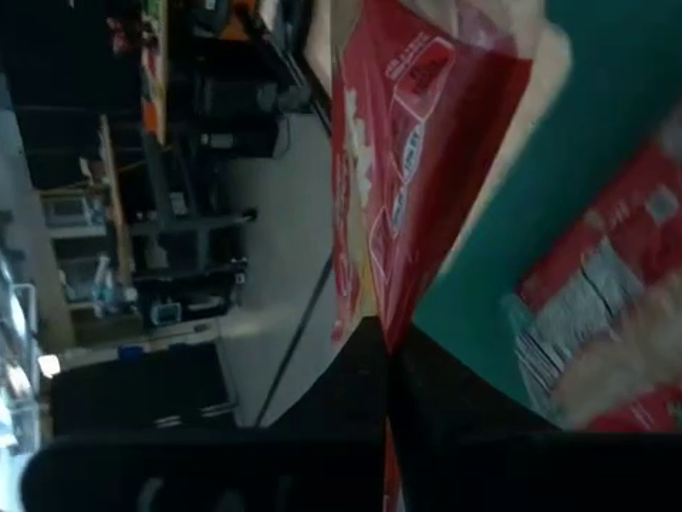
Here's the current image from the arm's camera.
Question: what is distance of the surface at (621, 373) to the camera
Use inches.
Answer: The camera is separated from the surface at (621, 373) by 10.3 inches.

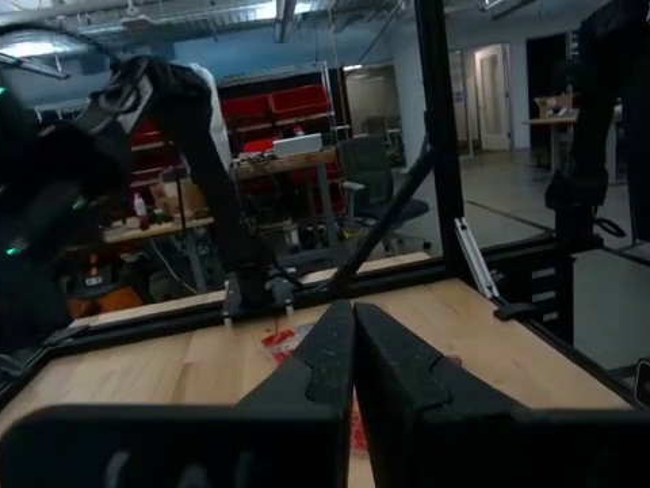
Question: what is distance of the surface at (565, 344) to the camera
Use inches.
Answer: The camera is separated from the surface at (565, 344) by 21.2 inches.

